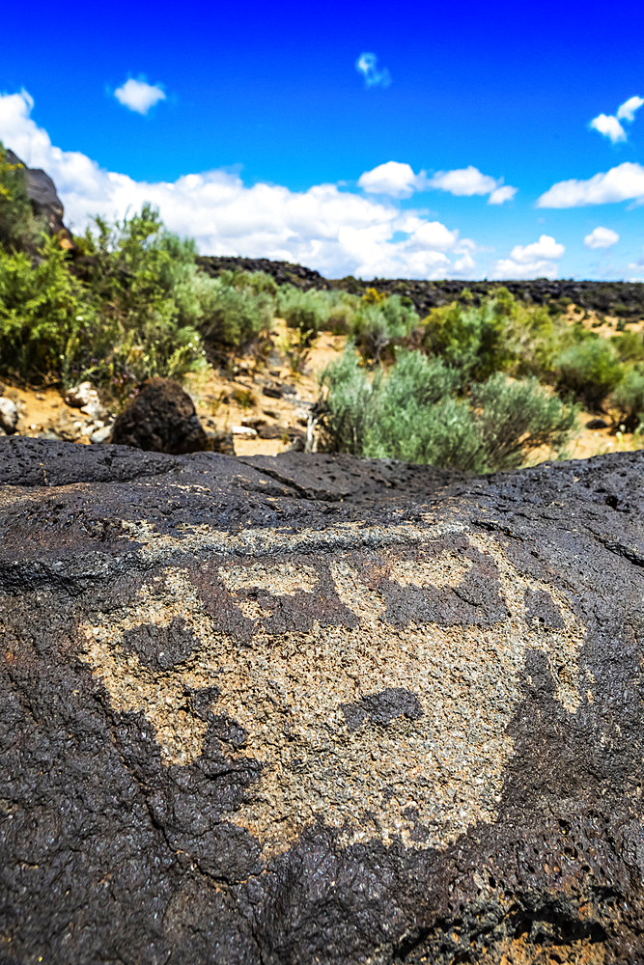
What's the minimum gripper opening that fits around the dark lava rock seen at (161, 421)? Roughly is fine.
My estimate is 0.3 m.
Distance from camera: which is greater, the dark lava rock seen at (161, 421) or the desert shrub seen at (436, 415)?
The desert shrub is more distant.
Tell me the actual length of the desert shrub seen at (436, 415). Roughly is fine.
I'd guess 1.2 m.
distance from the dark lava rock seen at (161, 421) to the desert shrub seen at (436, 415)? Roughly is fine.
1.2 m
